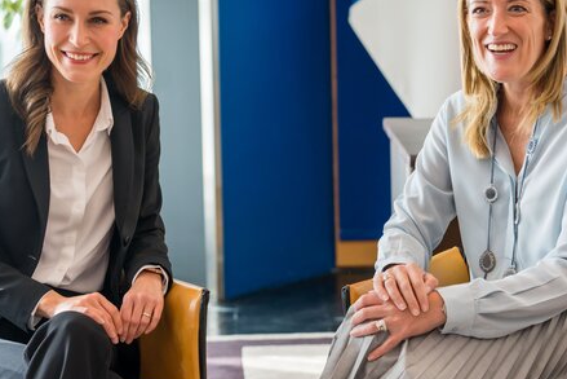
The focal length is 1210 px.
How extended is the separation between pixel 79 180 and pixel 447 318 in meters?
0.91

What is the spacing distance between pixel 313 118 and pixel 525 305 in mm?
3389

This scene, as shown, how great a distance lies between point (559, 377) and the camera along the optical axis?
7.90ft

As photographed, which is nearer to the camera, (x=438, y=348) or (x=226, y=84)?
(x=438, y=348)

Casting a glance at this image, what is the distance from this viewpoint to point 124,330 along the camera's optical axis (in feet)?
8.44

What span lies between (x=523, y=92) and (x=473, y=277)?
419 millimetres

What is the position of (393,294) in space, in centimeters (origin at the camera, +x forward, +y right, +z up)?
(244, 22, -21)

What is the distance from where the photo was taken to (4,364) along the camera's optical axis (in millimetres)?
2471

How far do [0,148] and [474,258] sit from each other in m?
1.07

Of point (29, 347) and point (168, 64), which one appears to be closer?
point (29, 347)

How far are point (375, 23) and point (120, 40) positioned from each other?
2925 mm

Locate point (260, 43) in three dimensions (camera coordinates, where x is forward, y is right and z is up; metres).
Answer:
(5.43, -0.10, 0.65)

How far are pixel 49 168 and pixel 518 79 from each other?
41.6 inches

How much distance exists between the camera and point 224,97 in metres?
5.31

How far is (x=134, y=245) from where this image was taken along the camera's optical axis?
2.84 meters

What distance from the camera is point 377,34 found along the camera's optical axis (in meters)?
5.66

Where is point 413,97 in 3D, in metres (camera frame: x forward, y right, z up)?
(5.69, 0.61, 0.43)

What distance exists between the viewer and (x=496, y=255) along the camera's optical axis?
2.61 m

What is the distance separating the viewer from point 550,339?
243cm

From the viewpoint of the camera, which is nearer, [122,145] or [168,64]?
[122,145]

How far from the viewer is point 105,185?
2792 mm
